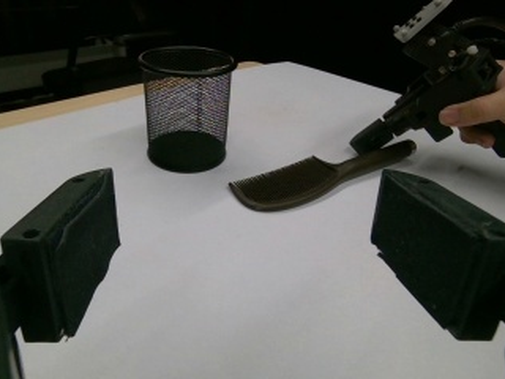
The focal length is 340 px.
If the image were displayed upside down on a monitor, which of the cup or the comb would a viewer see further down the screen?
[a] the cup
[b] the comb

a

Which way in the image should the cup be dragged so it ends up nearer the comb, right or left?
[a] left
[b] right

b

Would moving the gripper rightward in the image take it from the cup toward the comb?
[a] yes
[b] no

a

